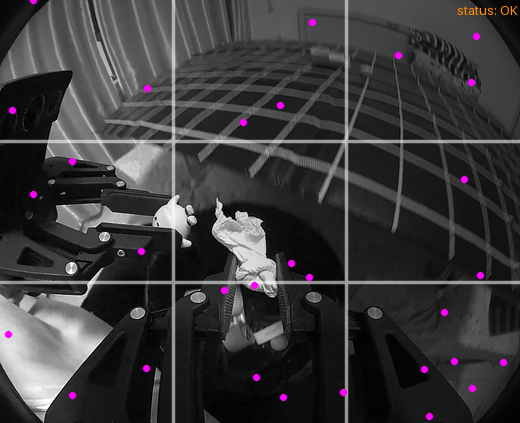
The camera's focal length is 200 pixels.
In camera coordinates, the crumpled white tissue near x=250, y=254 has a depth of 113 mm.
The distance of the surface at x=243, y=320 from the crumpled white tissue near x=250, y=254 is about 268 mm.
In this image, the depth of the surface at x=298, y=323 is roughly 67 mm.
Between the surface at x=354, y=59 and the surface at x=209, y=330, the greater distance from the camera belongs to the surface at x=354, y=59.
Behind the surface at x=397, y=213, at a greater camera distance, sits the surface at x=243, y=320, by 220 mm.
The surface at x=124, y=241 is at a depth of 92 mm.
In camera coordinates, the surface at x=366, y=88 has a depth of 193 mm.
